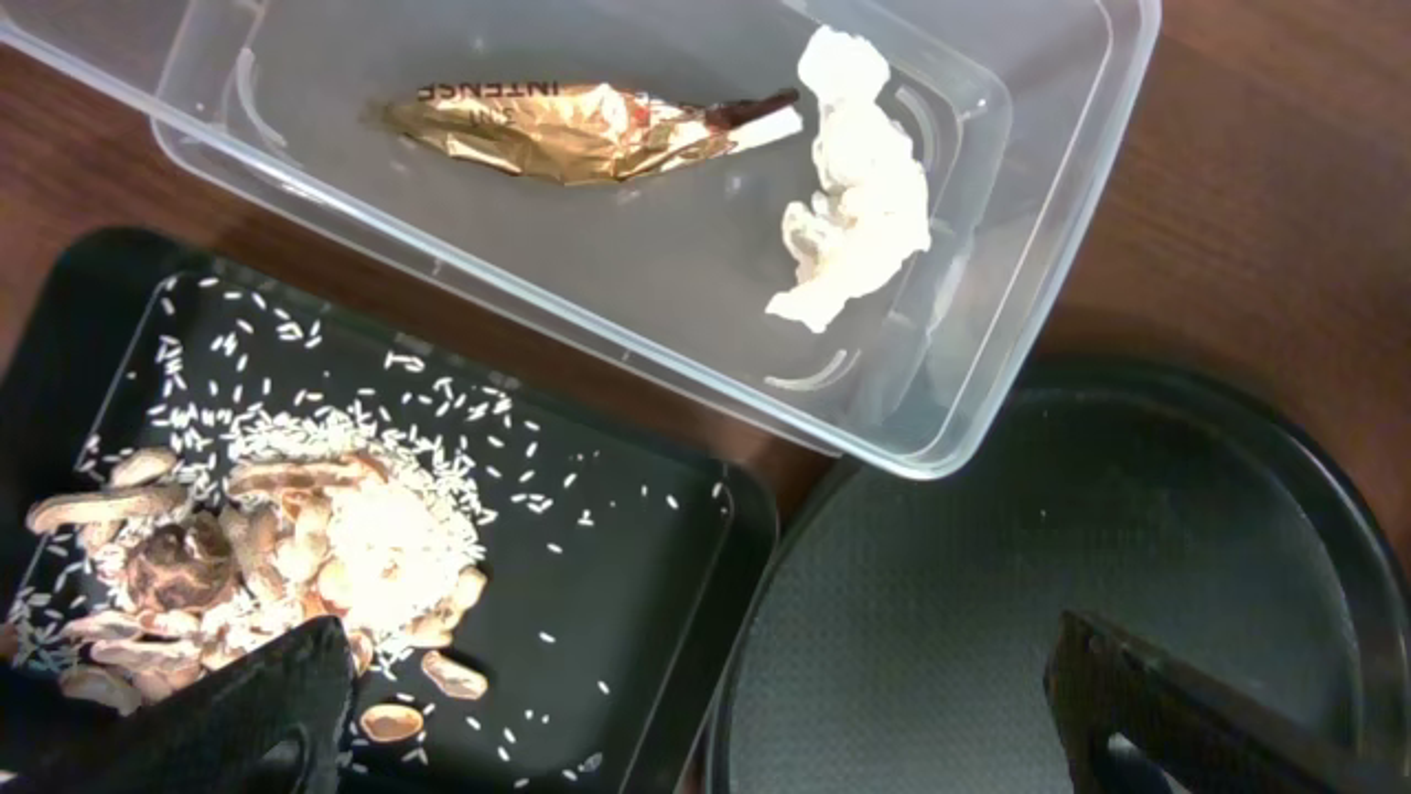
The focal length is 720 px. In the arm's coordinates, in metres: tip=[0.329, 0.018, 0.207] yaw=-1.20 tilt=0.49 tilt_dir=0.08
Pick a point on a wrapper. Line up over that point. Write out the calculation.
Wrapper: pixel (569, 133)
Spot straight below the gripper: (626, 484)
Gap right in the image ~ -0.025 m
Gap up in the image ~ 0.140 m
Image right, in the arm's axes = (cos(yaw), sin(yaw)) = (cos(-1.20), sin(-1.20)) = (0.362, -0.932)
Image up, in the arm's axes = (-sin(yaw), cos(yaw)) = (0.932, 0.362)
Move = gap right * image right + gap up * image up = -0.025 * (0.362, -0.932) + 0.140 * (0.932, 0.362) = (0.121, 0.074) m
Goal = tip + move = (0.329, 0.018) + (0.121, 0.074) = (0.450, 0.092) m
Distance to move = sqrt(0.121**2 + 0.074**2) = 0.142 m
Lined up before the move (within 0.02 m)? 0.142 >= 0.02, so no
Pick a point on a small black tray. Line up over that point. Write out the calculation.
Small black tray: pixel (640, 596)
Spot straight below the gripper: (626, 484)
Gap right in the image ~ 0.008 m
Gap up in the image ~ -0.049 m
Image right, in the arm's axes = (cos(yaw), sin(yaw)) = (cos(-1.20), sin(-1.20)) = (0.362, -0.932)
Image up, in the arm's axes = (-sin(yaw), cos(yaw)) = (0.932, 0.362)
Move = gap right * image right + gap up * image up = 0.008 * (0.362, -0.932) + (-0.049) * (0.932, 0.362) = (-0.043, -0.025) m
Goal = tip + move = (0.329, 0.018) + (-0.043, -0.025) = (0.286, -0.007) m
Distance to move = sqrt((-0.043)**2 + (-0.025)**2) = 0.050 m
Lined up before the move (within 0.02 m)? 0.050 >= 0.02, so no
